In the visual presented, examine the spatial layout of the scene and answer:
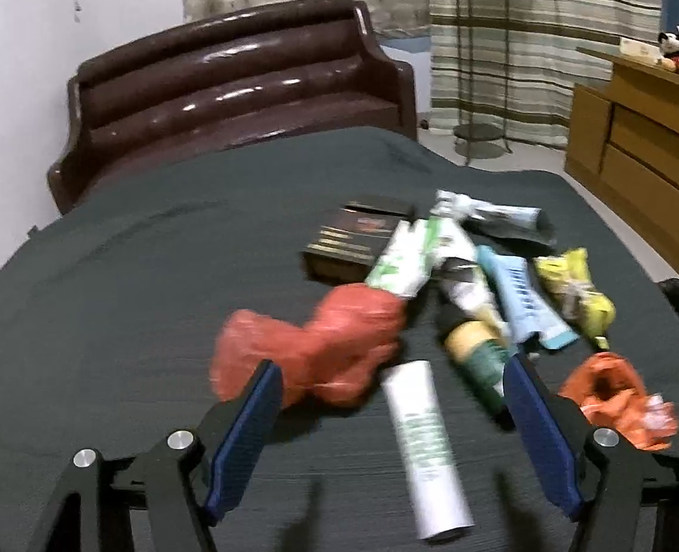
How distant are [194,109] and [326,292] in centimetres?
188.8

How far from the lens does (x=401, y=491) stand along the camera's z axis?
130 mm

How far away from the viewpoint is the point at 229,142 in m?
1.503

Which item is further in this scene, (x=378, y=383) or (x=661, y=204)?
(x=661, y=204)

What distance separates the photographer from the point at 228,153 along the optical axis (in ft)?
1.792

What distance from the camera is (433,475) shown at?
0.406ft

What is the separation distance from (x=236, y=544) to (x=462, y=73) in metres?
2.090

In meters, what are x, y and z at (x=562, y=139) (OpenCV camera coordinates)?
(1.204, -0.765, 1.649)

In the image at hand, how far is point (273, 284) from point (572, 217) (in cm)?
24.4

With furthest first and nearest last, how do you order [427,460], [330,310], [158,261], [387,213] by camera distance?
[158,261], [387,213], [330,310], [427,460]

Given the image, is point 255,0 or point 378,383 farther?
point 255,0

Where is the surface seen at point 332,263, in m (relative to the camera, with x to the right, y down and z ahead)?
(-0.005, -0.008, 0.229)

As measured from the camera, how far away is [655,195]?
2.858ft

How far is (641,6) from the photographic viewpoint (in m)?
0.896

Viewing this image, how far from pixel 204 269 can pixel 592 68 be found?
193.1 cm

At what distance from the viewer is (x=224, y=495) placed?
65 millimetres

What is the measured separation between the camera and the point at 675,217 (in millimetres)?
792

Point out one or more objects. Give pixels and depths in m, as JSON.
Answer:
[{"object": "white tube", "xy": [427, 459], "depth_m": 0.130}, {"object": "dark-clothed table", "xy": [88, 324], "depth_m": 0.251}]
